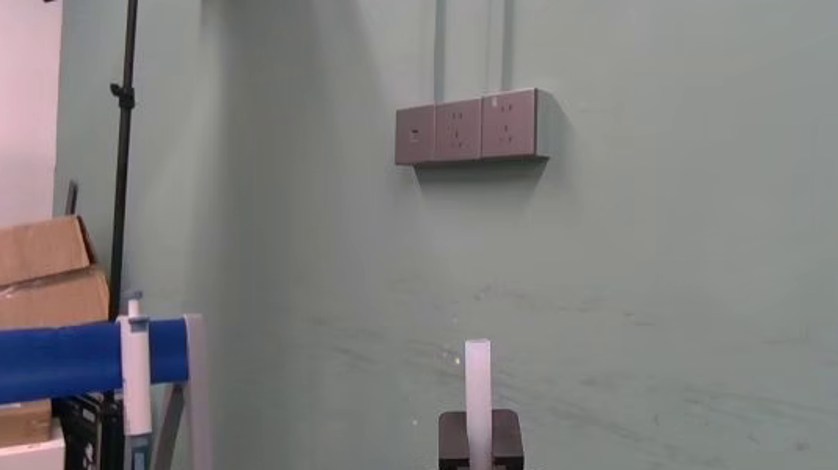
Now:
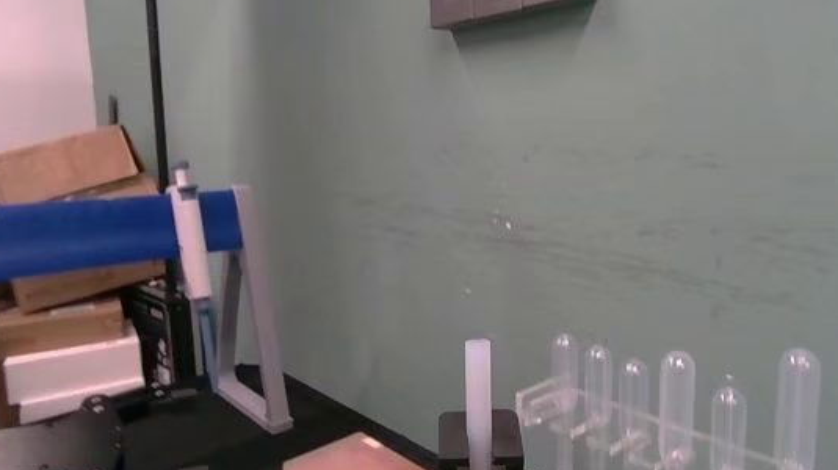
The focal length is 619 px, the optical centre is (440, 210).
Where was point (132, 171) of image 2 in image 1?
[83, 263]
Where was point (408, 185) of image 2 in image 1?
[361, 310]
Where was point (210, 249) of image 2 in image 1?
[154, 382]
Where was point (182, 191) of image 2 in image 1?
[133, 323]
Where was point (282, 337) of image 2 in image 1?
[220, 452]
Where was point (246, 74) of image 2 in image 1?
[212, 180]
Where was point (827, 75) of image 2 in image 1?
[753, 255]
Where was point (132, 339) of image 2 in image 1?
[57, 442]
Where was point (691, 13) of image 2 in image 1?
[634, 182]
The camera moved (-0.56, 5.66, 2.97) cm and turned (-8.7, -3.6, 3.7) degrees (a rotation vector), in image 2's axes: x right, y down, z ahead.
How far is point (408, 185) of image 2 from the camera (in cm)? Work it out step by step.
Same point in image 1: (361, 310)
Lens distortion: small
Corrected for the turn = (361, 310) rotated by (8.7, 3.6, -3.7) degrees = (405, 218)
Parallax in y = 218 - 185 = 33 px
Pixels from centre = 218 - 210 = 8 px
Depth = (focal length × move down - pixels from centre × move ahead) / parallax = (619 × 5.66 - 8 × 2.97) / 33 = (3503.54 - 23.76) / 33 = 3479.78 / 33 = 105.4 cm
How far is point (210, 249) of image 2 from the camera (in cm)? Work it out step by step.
Same point in image 1: (154, 382)
Lens distortion: small
Corrected for the turn = (154, 382) rotated by (8.7, 3.6, -3.7) degrees = (216, 297)
Parallax in y = 297 - 249 = 48 px
Pixels from centre = 297 - 210 = 87 px
Depth = (focal length × move down - pixels from centre × move ahead) / parallax = (619 × 5.66 - 87 × 2.97) / 48 = (3503.54 - 258.39) / 48 = 3245.15 / 48 = 67.6 cm
